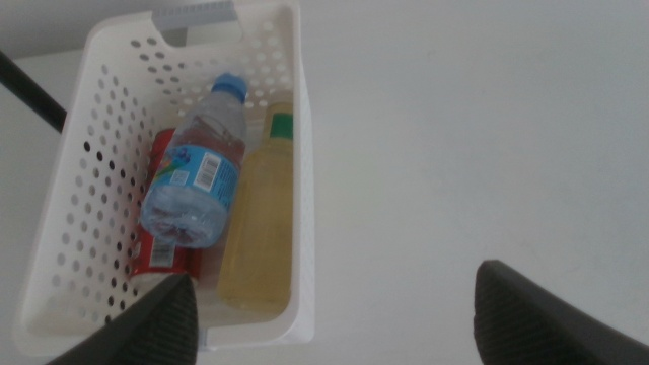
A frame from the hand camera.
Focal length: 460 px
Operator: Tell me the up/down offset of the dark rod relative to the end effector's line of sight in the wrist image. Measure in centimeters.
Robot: 0.8 centimetres up
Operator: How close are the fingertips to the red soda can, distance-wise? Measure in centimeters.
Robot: about 30.6 centimetres
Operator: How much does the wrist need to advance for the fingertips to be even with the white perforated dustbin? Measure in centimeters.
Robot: about 21.2 centimetres
